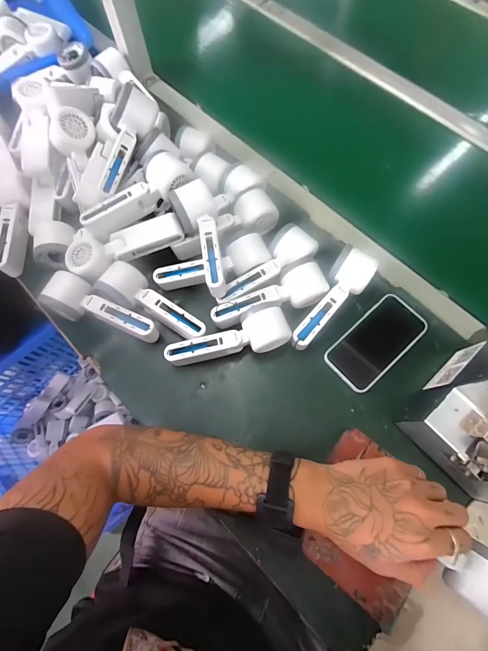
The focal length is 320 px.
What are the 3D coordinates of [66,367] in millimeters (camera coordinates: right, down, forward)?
(-541, 129, 965)

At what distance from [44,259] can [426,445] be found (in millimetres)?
564

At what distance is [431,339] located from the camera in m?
0.444

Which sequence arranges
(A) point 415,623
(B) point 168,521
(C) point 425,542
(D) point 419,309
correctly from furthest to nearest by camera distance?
(B) point 168,521 → (D) point 419,309 → (A) point 415,623 → (C) point 425,542

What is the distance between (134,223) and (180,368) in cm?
21.9

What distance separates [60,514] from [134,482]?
0.220 feet

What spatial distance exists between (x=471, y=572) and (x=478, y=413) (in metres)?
0.152

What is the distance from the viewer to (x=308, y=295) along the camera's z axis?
0.438 meters

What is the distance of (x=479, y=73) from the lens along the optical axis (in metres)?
1.432

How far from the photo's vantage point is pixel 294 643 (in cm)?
43.7

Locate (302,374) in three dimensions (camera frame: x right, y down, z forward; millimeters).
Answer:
(81, 68, 438)

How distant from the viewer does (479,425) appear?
333 mm

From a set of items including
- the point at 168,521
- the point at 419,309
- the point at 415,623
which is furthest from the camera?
the point at 168,521

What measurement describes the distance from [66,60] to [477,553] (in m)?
0.924

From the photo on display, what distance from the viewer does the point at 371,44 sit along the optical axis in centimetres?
99.2

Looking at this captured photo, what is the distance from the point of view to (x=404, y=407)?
0.420 m

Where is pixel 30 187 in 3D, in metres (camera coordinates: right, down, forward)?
(-0.328, -0.212, 0.487)

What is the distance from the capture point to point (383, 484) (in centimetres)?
29.5

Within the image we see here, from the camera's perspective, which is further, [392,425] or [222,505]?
[392,425]

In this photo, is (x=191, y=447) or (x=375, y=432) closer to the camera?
(x=191, y=447)

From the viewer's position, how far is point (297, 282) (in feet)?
1.437

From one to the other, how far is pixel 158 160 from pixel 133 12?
332mm

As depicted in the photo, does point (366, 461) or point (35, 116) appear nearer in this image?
point (366, 461)
